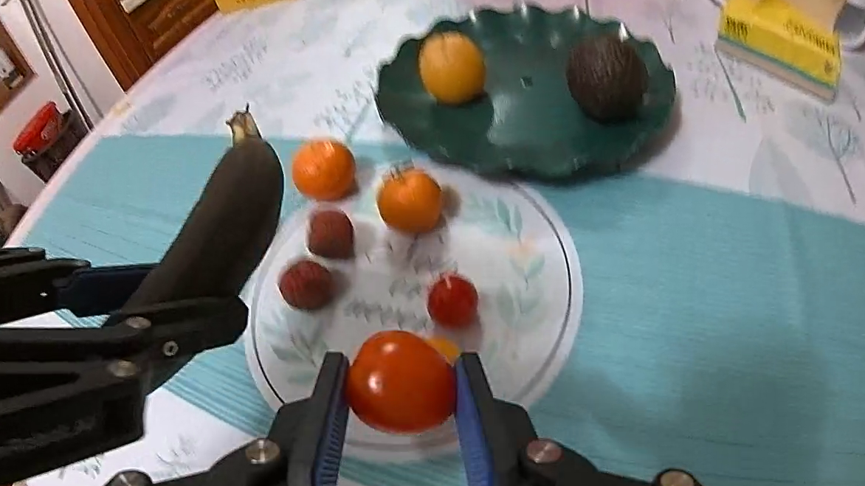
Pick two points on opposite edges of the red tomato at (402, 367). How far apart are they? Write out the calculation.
Actual size ≈ 2.6 cm
Endpoints: (398, 434), (405, 331)
Size in the image = √((405 - 398)² + (434 - 331)²) = 103 px
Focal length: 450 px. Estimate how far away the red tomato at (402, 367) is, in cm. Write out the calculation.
Distance from the camera = focal length · actual size / size in the image = 450 · 2.6 / 103 = 11.4 cm
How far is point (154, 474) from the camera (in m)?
0.214
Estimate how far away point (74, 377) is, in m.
0.070
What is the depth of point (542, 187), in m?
0.277
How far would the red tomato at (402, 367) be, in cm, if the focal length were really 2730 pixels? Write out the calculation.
Distance from the camera = focal length · actual size / size in the image = 2730 · 2.6 / 103 = 68.9 cm
